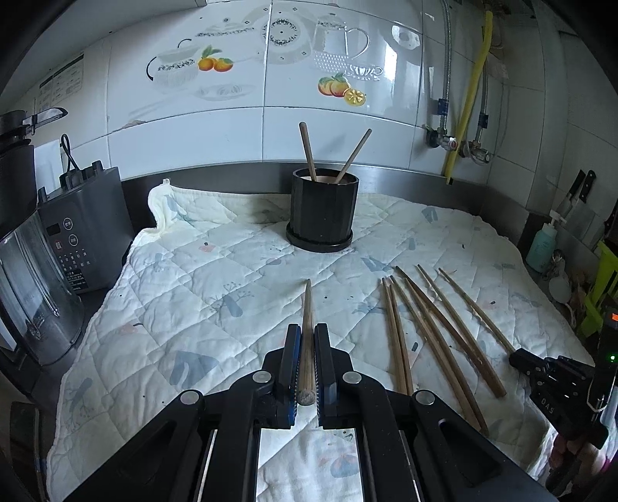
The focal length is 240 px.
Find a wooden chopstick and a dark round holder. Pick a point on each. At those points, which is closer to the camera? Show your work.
Wooden chopstick: at (468, 300), depth ≈ 28.9 cm
Dark round holder: at (323, 208), depth ≈ 33.8 cm
Depths: 28.9 < 33.8
Closer to the camera: wooden chopstick
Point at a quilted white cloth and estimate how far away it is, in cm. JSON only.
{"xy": [207, 293], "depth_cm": 27.3}
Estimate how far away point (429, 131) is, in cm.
43.8
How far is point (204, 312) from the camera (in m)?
0.25
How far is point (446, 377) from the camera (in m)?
0.19
